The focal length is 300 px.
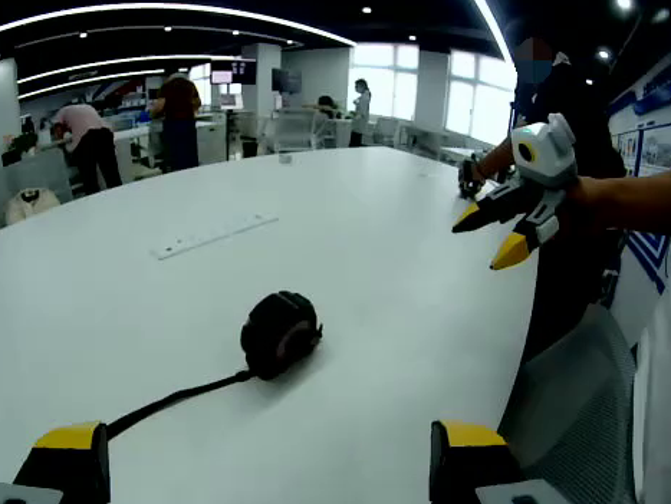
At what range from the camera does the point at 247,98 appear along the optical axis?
4467 millimetres

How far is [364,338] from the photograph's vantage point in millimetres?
390

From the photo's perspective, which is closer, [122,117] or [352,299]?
[352,299]

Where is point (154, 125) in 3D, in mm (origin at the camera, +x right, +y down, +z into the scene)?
(-2044, -1559, 2923)

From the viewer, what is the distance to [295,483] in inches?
8.22

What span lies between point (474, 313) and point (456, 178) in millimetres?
1229

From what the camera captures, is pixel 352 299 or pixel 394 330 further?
pixel 352 299

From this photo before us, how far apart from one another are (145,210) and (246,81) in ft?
12.921

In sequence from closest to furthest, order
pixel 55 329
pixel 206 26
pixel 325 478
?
pixel 325 478 → pixel 55 329 → pixel 206 26

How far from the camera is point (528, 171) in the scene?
1.066 ft

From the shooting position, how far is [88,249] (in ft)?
1.604

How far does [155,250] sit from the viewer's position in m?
0.515

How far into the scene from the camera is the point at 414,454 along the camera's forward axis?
0.814 feet

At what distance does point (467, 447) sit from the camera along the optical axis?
0.263 ft

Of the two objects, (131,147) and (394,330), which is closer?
(394,330)

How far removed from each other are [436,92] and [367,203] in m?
5.402

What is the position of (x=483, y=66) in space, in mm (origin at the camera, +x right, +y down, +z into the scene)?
(2875, -3458, 4448)

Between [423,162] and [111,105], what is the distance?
6147 mm

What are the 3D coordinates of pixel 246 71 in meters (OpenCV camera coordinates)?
(-1.146, -2.617, 3.681)

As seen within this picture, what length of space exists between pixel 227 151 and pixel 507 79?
4.964m

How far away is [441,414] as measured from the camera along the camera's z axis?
0.294 metres

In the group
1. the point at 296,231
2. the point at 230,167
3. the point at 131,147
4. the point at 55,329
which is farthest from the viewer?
the point at 131,147

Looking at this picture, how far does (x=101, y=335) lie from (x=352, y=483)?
357mm
